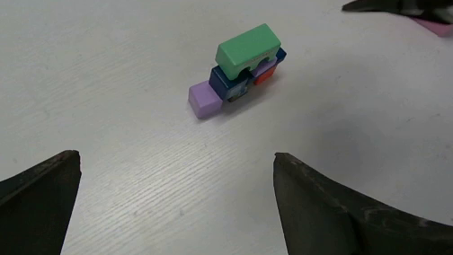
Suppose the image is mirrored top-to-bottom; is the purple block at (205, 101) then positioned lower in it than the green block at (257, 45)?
No.
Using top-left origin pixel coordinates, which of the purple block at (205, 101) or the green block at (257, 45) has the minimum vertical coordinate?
The green block.
